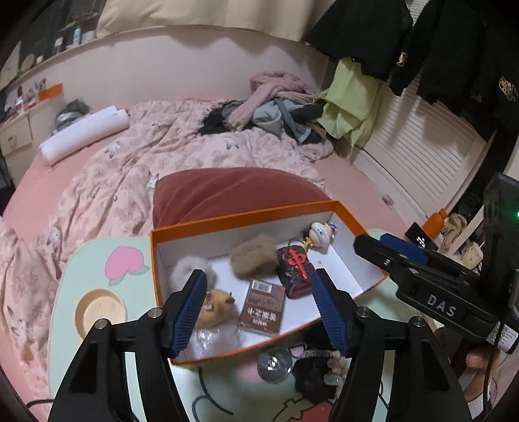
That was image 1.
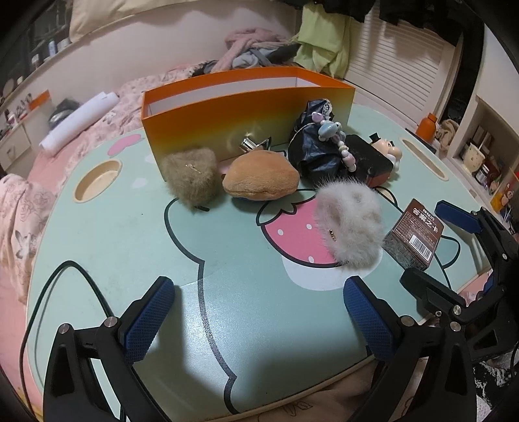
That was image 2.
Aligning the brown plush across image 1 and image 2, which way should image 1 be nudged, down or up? up
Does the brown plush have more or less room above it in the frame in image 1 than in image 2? more
